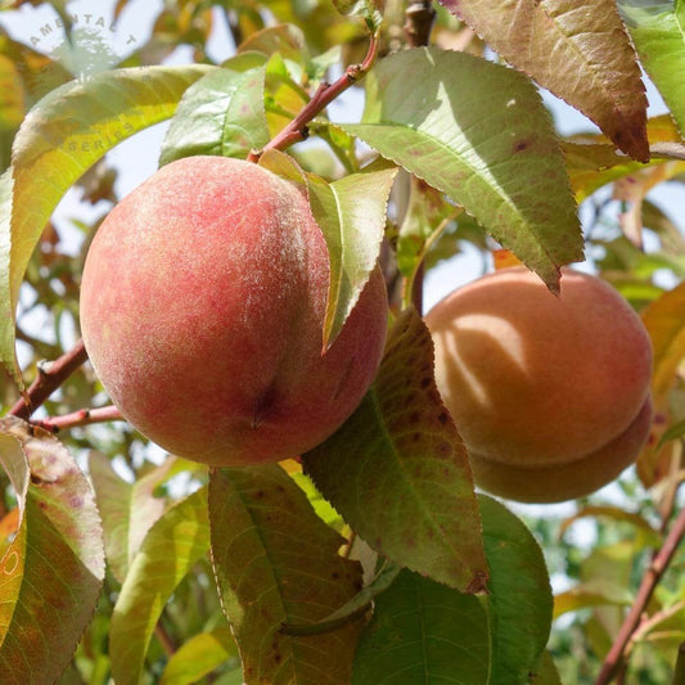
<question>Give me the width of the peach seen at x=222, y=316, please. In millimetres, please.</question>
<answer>70mm</answer>
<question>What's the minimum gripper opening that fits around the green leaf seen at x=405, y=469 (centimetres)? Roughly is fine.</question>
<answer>4cm</answer>
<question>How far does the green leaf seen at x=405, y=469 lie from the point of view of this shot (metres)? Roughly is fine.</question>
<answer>0.34m</answer>
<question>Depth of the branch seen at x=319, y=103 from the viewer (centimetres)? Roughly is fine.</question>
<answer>36cm</answer>
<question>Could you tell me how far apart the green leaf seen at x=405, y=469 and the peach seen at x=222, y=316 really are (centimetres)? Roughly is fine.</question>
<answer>6cm</answer>
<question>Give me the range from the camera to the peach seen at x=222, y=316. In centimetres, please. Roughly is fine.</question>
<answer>31cm</answer>
